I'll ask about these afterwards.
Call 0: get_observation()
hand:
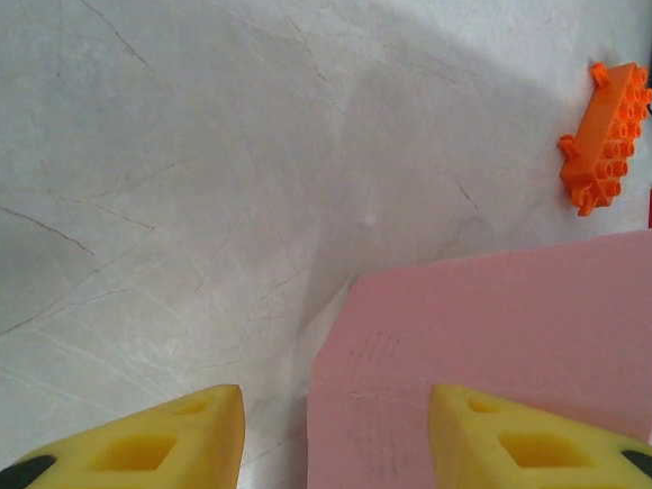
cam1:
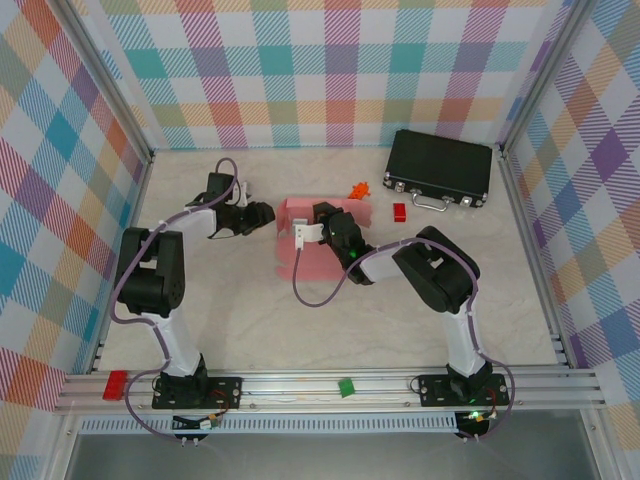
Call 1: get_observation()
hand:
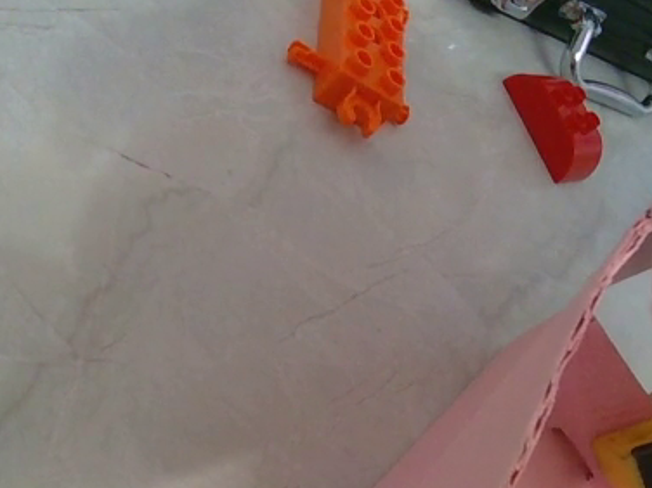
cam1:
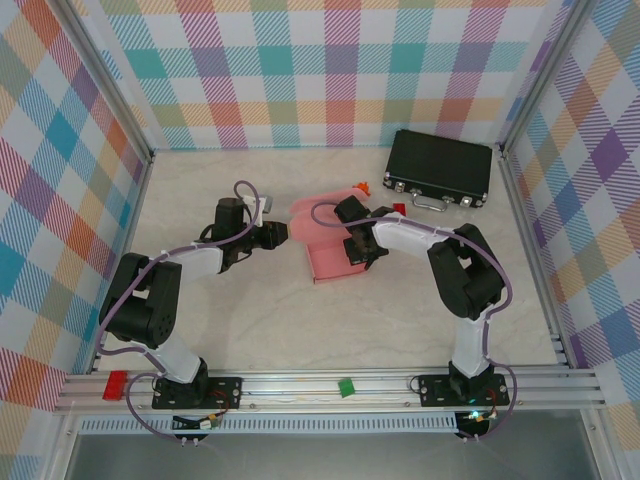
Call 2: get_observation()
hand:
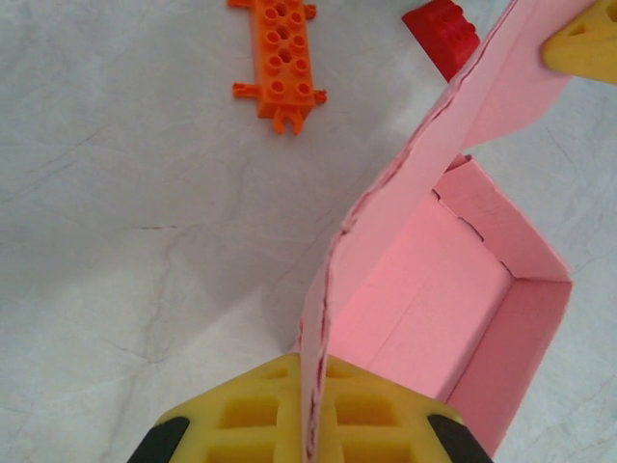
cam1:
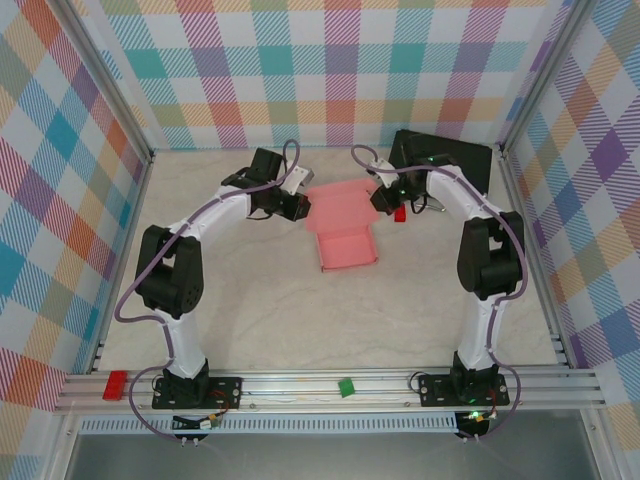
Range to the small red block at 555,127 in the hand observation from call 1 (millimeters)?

369 mm

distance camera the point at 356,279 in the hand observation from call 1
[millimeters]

249 mm

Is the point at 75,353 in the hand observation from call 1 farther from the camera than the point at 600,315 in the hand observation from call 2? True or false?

false

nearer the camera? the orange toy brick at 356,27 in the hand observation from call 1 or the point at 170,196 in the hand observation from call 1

the point at 170,196 in the hand observation from call 1

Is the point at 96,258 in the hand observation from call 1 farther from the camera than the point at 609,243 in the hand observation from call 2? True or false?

false

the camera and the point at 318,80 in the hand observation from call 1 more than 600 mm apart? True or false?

false

